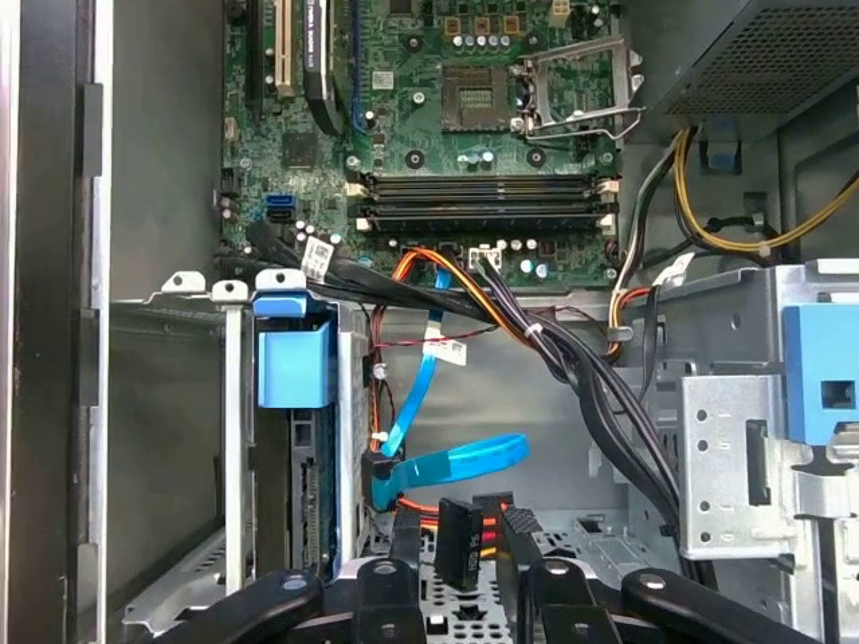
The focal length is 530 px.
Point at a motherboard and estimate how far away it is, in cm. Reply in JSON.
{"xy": [377, 140], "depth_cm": 32.7}
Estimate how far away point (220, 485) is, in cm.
32.4
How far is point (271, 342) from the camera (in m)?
0.18
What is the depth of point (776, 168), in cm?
33.6
